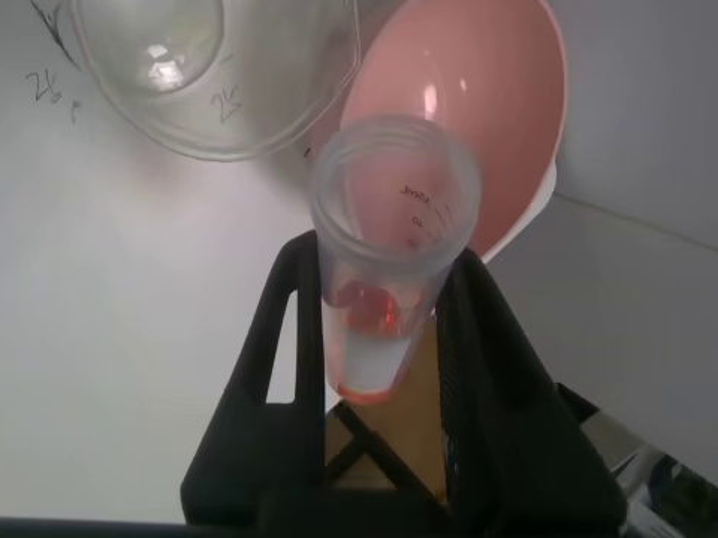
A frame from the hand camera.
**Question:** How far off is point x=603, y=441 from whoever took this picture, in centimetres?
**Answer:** 218.5 centimetres or so.

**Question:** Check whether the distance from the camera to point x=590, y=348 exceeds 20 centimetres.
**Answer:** yes

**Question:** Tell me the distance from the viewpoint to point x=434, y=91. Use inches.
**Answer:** Point x=434, y=91 sits about 11.3 inches away.

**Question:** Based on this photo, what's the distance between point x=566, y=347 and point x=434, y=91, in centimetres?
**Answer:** I'd say 46.6 centimetres.

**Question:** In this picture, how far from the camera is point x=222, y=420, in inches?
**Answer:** It's roughly 3.1 inches from the lens.

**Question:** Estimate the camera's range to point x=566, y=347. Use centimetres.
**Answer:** 64.1 centimetres.

